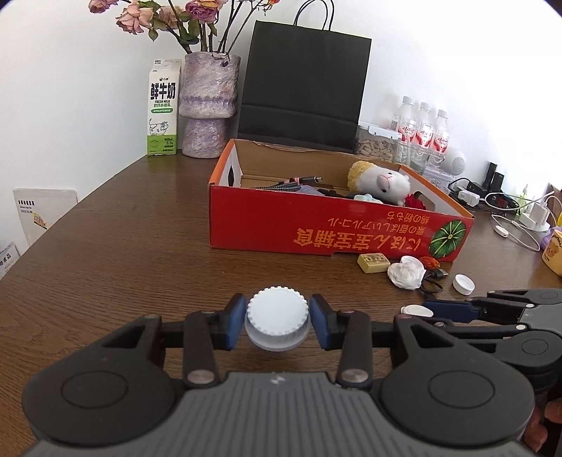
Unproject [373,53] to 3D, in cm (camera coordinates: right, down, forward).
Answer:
(24.4, -47.1, 52.7)

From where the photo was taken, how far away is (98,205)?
32.0 cm

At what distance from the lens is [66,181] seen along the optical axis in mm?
666

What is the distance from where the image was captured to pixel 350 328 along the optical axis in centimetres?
8.8

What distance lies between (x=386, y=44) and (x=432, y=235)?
1.831 ft

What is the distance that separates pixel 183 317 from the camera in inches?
7.44

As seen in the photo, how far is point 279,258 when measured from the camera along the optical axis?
272 millimetres

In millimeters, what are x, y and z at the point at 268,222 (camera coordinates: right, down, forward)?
(-10, -13, 256)

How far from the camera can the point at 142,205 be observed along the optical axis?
1.107 ft

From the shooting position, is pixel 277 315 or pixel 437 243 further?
pixel 437 243

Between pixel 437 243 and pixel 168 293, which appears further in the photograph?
pixel 437 243

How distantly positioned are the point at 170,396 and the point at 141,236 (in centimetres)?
26.4

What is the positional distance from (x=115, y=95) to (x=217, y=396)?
79.6 cm

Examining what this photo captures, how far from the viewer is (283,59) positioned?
45.8 centimetres

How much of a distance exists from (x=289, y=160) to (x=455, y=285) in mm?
333

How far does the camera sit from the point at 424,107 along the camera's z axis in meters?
0.567

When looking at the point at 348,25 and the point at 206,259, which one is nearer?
the point at 206,259

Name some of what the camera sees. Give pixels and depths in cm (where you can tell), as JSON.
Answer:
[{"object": "tan block", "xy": [374, 262], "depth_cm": 26.7}, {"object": "red box", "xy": [327, 225], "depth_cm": 26.2}, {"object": "white ribbed cap", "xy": [278, 316], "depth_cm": 13.5}, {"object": "table", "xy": [123, 246], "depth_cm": 25.1}, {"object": "red flower", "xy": [416, 200]}, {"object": "tissue wad", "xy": [405, 271], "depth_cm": 25.0}]
